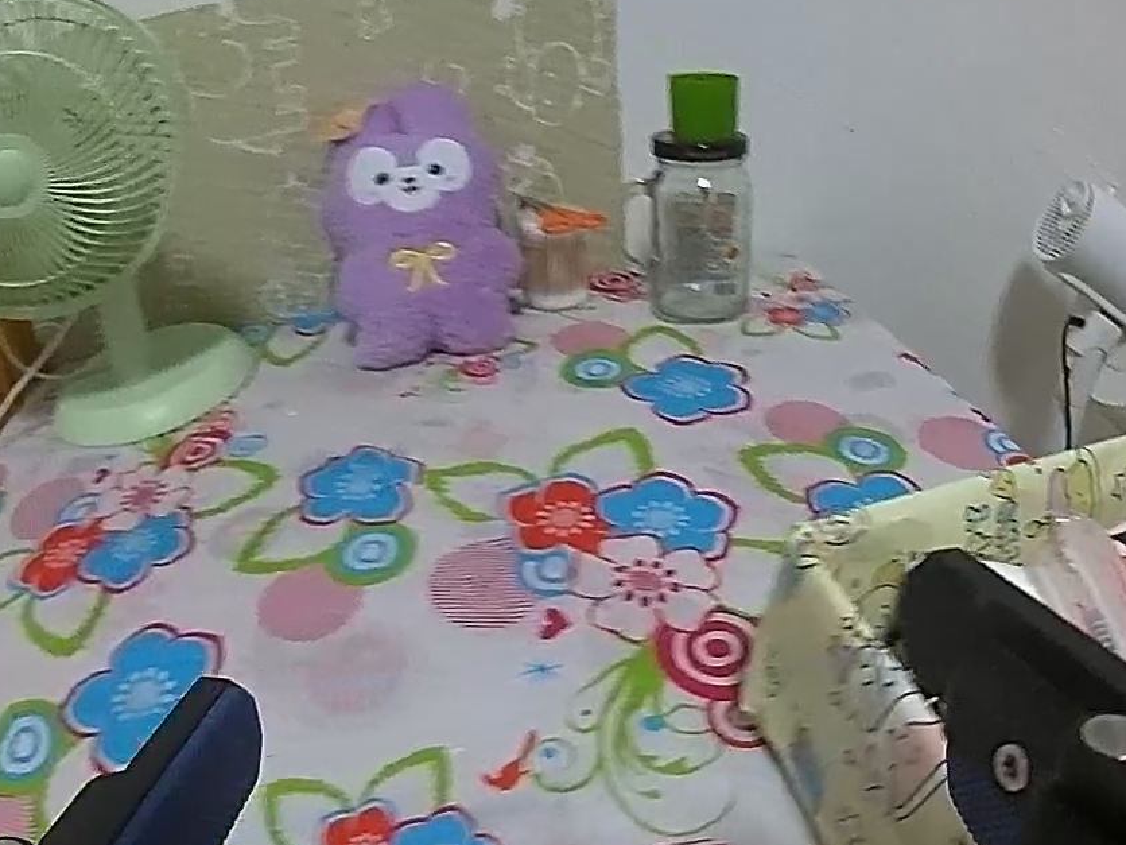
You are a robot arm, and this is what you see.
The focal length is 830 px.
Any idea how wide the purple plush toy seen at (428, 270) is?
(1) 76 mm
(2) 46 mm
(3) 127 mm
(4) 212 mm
3
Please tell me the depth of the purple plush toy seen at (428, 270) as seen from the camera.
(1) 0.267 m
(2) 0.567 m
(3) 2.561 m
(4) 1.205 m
2
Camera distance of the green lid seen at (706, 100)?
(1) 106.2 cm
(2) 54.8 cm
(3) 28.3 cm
2
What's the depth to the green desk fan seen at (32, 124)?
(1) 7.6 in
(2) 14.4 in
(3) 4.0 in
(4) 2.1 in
2
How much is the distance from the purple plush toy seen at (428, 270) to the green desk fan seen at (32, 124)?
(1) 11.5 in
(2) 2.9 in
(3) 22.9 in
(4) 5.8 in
1
